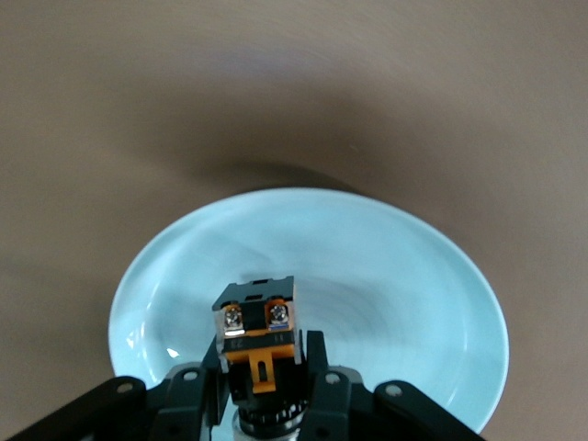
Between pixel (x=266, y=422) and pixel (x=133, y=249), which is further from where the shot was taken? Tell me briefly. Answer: Pixel (x=133, y=249), it's more distant.
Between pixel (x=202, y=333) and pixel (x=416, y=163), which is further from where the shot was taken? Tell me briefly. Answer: Pixel (x=202, y=333), it's more distant.
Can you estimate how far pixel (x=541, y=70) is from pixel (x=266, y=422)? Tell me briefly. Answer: It's about 15.8 cm.
